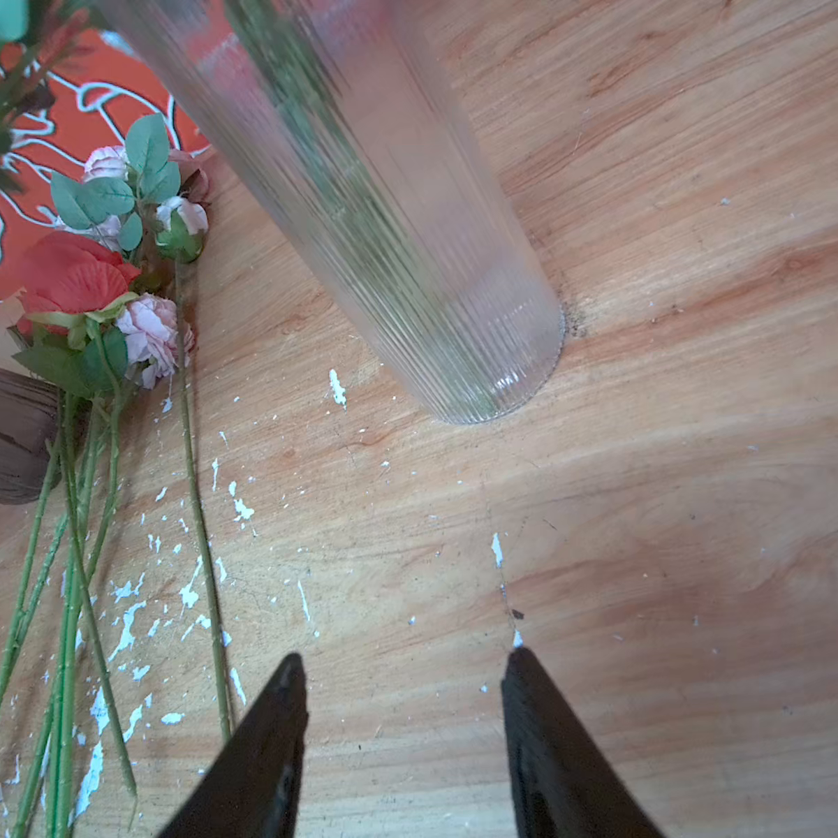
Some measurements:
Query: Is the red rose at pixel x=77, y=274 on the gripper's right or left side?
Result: left
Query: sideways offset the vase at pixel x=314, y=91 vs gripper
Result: left: 24 mm
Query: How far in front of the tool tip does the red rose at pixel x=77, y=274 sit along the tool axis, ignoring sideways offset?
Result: 296 mm
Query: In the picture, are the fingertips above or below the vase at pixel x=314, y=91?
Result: below
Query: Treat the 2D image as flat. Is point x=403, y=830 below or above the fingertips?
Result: below
